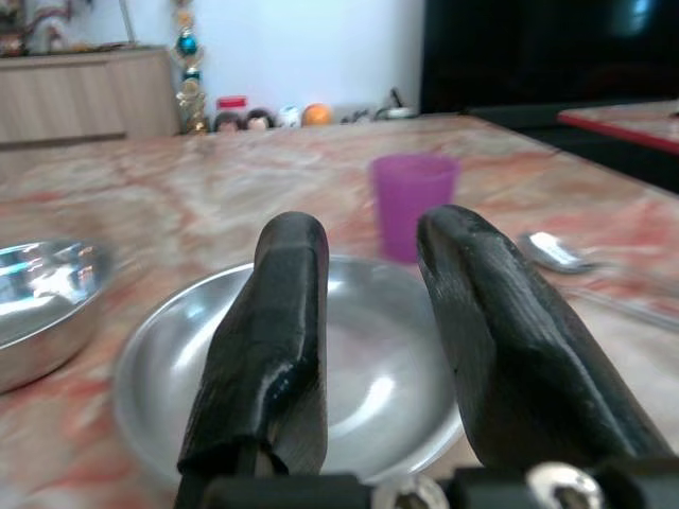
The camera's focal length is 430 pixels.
distance the point at 469,245 to the point at 118,398 (meters) = 0.195
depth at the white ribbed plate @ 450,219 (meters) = White ribbed plate not found.
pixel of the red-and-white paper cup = Not visible.
plate in view = Yes.
cup pixel = 413,203
